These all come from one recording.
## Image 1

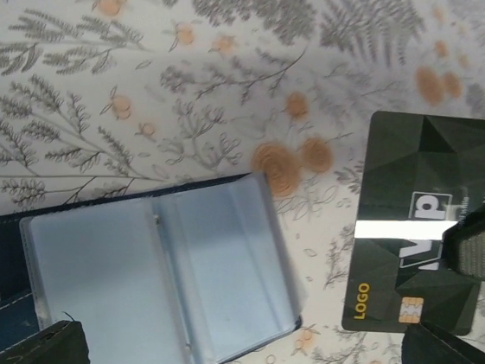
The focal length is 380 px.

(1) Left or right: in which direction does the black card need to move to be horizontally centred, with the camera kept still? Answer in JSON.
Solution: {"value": "left"}
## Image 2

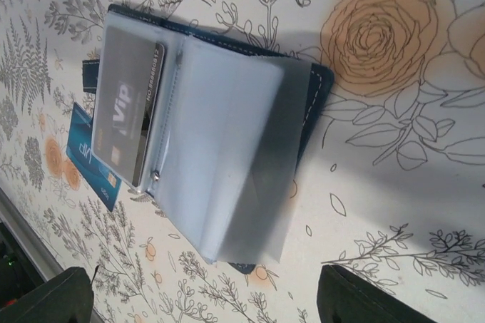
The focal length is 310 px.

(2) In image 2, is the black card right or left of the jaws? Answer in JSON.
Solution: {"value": "left"}
